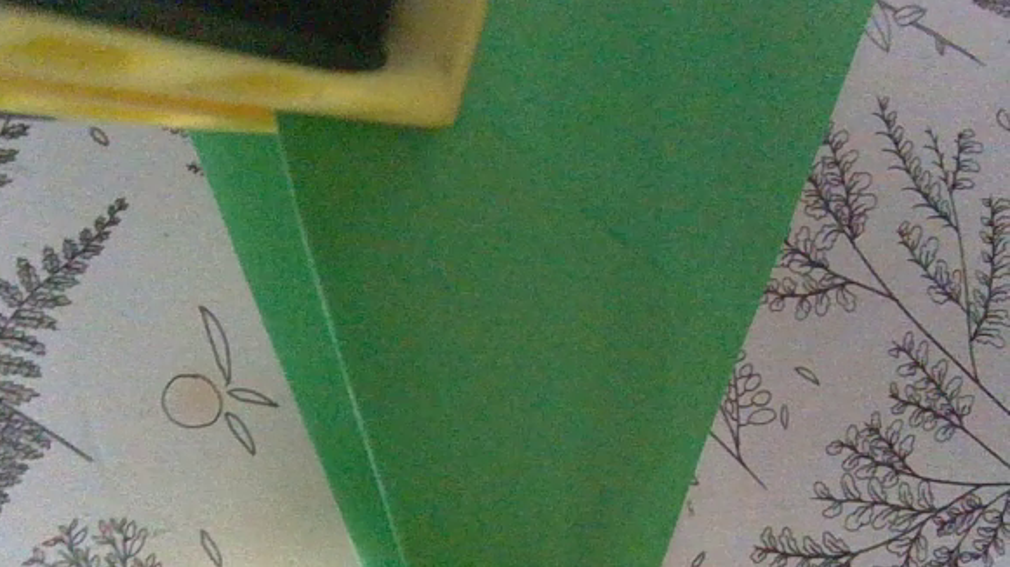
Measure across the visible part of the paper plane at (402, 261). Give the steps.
Real span: about 8.5 cm
Endpoints: (214, 190), (726, 385)
Span in pixels = sqrt((726 - 214)^2 + (385 - 190)^2) = 548 px
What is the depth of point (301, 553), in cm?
10.0
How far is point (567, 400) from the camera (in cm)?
9.0
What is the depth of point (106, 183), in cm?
9.8
